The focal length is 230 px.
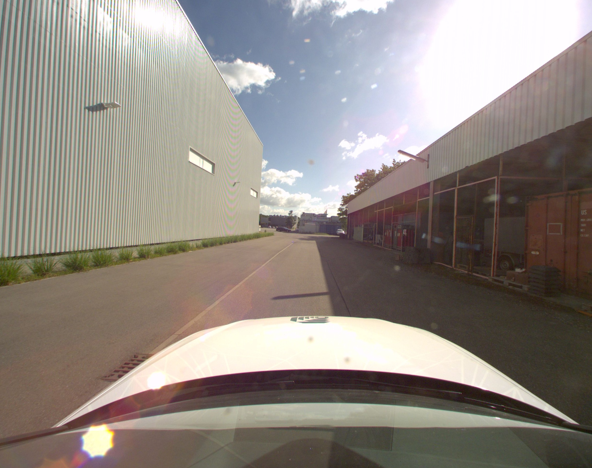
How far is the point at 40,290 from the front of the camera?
4.93 metres

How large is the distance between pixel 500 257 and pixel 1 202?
16.3m

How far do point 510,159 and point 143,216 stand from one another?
1891cm

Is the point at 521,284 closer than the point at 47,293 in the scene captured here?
No

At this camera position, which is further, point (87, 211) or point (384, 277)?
point (87, 211)

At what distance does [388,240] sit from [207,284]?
1535 centimetres

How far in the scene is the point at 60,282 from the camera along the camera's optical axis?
551 cm

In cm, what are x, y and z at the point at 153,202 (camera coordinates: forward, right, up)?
(1301, -774, 169)

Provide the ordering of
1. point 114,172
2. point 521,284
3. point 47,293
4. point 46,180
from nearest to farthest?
point 47,293
point 521,284
point 46,180
point 114,172

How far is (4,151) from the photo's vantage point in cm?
689

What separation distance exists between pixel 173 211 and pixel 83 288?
10.5m

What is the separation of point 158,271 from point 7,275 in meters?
2.83

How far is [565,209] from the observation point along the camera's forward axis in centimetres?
560

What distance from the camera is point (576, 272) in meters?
5.37

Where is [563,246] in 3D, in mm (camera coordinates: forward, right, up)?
(5634, 6809, -322)

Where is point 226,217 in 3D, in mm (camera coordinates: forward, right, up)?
(24011, -6993, 1703)

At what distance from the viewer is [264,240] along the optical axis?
24.5 metres

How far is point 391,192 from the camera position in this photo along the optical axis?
53.2 feet

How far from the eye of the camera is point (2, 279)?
5056 mm

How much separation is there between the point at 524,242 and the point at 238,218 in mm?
25102

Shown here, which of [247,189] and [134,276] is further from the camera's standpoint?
[247,189]

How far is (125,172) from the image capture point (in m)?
11.1

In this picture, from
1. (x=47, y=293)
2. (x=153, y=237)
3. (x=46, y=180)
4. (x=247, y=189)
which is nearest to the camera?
(x=47, y=293)
